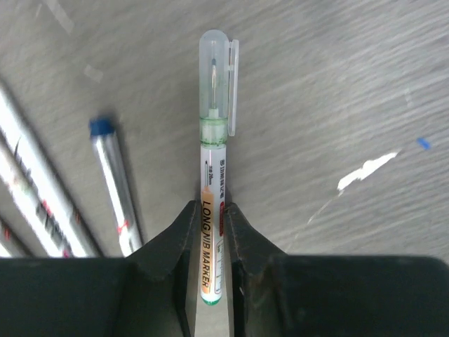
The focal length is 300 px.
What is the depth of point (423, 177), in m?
0.140
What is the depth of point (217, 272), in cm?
14.8
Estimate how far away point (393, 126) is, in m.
0.131
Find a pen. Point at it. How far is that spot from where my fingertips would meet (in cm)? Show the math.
Where the fingertips would meet: pixel (211, 209), depth ≈ 14.9 cm
Pen: pixel (219, 50), depth ≈ 11.9 cm
Forward = object depth - fingertip depth = 11.9 - 14.9 = -3.0 cm
Right of the fingertips ≈ 0.4 cm
Down from the fingertips ≈ -6.6 cm
Distance = √(forward² + right² + down²) = √((-3.0)² + 0.4² + (-6.6)²) = 7.3 cm
